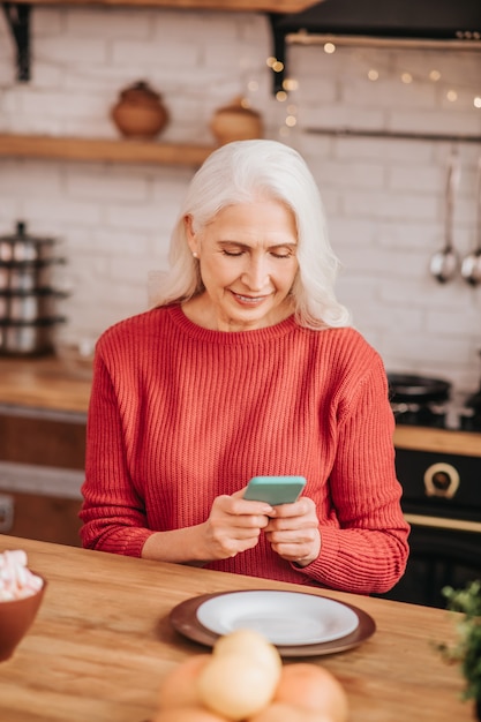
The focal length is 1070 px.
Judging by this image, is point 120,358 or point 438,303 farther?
point 438,303

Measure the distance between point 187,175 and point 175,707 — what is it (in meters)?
2.81

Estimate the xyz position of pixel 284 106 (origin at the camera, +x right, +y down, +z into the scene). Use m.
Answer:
(0.14, -0.83, 3.51)

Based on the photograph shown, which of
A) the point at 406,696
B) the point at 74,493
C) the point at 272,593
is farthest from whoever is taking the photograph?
the point at 74,493

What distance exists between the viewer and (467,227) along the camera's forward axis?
11.1 feet

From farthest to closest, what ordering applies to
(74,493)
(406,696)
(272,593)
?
(74,493)
(272,593)
(406,696)

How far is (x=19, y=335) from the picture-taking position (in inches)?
142

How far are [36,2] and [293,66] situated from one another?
885mm

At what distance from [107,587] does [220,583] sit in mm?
163

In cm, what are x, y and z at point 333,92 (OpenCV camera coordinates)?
(30, -86, 345)

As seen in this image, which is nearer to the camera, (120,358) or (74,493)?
(120,358)

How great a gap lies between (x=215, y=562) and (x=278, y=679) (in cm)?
88

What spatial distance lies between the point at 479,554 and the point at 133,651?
66.7 inches

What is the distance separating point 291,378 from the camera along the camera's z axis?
201 cm

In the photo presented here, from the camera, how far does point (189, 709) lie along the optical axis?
3.26 feet

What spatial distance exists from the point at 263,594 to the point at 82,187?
8.32ft

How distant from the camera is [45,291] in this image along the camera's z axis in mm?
3629

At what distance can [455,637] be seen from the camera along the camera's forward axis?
1.38m

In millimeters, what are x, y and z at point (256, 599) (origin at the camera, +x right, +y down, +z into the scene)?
(22, 321, 1444)

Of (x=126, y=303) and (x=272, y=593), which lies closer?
(x=272, y=593)

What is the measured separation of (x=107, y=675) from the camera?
125 centimetres

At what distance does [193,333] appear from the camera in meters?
2.08

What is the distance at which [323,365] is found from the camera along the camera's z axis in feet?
6.57
